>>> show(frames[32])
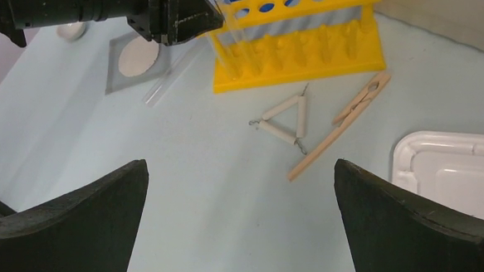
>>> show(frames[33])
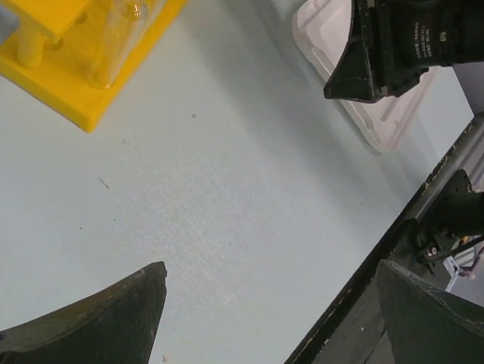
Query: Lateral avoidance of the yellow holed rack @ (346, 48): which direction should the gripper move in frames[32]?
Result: left
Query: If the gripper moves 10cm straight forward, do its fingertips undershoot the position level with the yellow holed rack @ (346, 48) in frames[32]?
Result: Yes
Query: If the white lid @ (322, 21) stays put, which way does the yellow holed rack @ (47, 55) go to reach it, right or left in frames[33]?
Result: right
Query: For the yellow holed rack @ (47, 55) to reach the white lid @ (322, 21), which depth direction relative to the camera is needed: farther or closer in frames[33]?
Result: farther
